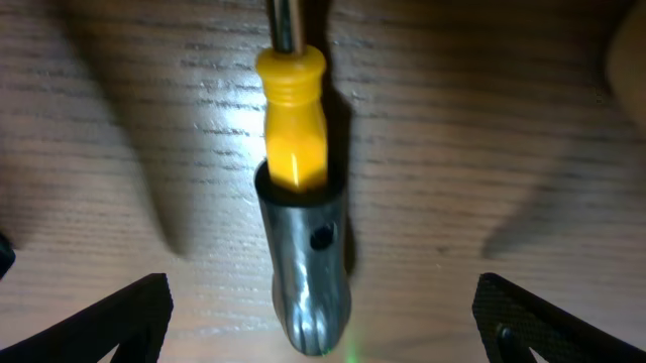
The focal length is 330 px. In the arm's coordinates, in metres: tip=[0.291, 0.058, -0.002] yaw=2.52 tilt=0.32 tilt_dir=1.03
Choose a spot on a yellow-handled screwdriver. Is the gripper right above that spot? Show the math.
Yellow-handled screwdriver: pixel (298, 203)
Where the gripper would land: (319, 300)
Gap right in the picture ≈ -0.004 m
Gap up in the picture ≈ 0.046 m
Picture right, in the arm's axes = (cos(yaw), sin(yaw)) = (cos(2.52), sin(2.52)) = (-0.813, 0.582)
Picture up, in the arm's axes = (-sin(yaw), cos(yaw)) = (-0.582, -0.813)
Move = gap right × picture right + gap up × picture up = -0.004 × (-0.813, 0.582) + 0.046 × (-0.582, -0.813) = (-0.024, -0.040) m
New position = tip + move = (0.291, 0.058) + (-0.024, -0.040) = (0.267, 0.018) m
Length of the move = √((-0.024)² + (-0.040)²) = 0.047 m
Lined up (within 0.02 m)? 0.047 ≥ 0.02, so no
